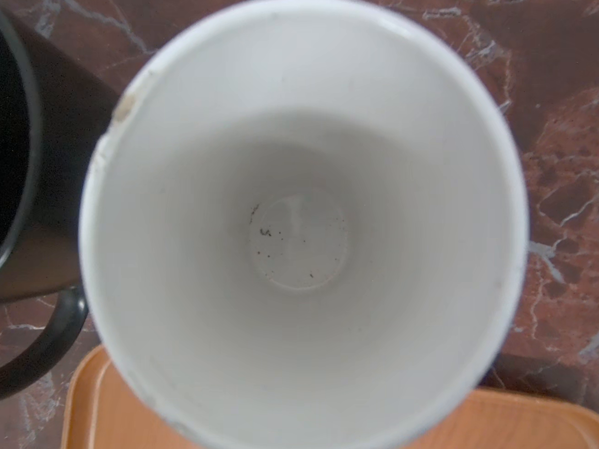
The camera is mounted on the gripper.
| pixel column 61, row 258 depth estimate | 8 cm |
| nearer the camera, pixel column 242, row 76 or pixel column 558, row 80 | pixel column 242, row 76 |
| camera-to-pixel column 561, row 0 distance | 16 cm |
| closest between pixel column 188, row 77 and pixel column 29, row 419 | pixel column 188, row 77 |
| pixel column 195, row 78 depth estimate | 6 cm |
| d(pixel column 561, row 0, pixel column 29, row 419) | 35 cm |
| straight-line distance pixel column 558, row 80 to pixel column 242, row 76 | 17 cm |
